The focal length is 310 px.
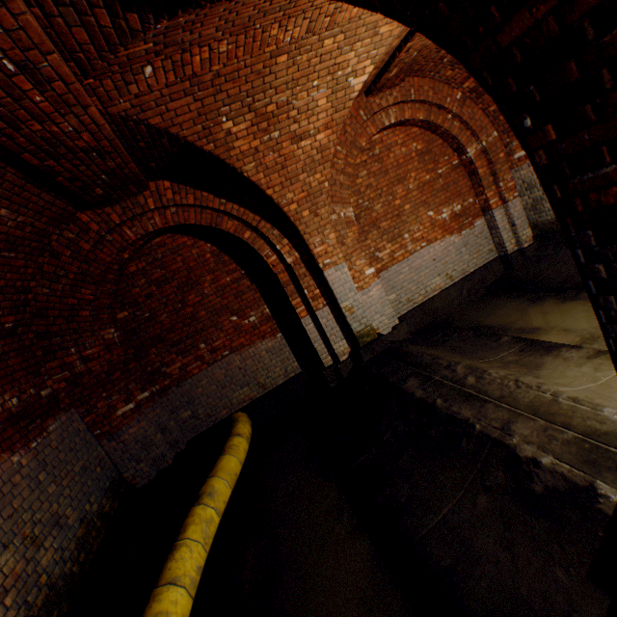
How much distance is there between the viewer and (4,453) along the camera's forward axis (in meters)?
3.34

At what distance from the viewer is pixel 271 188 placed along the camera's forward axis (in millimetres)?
4805

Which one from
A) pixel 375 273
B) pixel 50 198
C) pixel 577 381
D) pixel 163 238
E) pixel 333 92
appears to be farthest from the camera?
pixel 375 273

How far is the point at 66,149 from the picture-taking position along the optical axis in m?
3.04

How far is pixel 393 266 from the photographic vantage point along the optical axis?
21.8ft

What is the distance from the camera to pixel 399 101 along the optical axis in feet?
19.6

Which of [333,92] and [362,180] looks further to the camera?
[362,180]

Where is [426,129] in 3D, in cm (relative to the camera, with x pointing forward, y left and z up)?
(662, -253, 384)

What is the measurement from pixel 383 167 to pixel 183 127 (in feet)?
13.9

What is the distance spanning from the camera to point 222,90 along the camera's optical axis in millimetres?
3438

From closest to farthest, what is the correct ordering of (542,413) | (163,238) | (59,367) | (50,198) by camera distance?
(542,413)
(50,198)
(59,367)
(163,238)

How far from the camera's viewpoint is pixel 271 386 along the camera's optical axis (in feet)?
20.9

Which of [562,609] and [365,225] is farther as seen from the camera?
[365,225]

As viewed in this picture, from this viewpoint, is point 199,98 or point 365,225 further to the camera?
point 365,225

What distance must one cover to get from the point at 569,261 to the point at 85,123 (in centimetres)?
790

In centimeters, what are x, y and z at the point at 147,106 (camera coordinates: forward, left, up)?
(315, 164, 206)

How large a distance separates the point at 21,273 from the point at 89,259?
0.87 m

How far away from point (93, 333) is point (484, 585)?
223 inches

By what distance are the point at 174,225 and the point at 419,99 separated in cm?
530

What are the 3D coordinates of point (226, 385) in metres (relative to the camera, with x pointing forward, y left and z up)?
(6.13, 1.64, -1.52)

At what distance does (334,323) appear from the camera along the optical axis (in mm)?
5902

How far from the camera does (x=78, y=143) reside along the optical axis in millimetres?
3039

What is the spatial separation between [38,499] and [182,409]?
101 inches
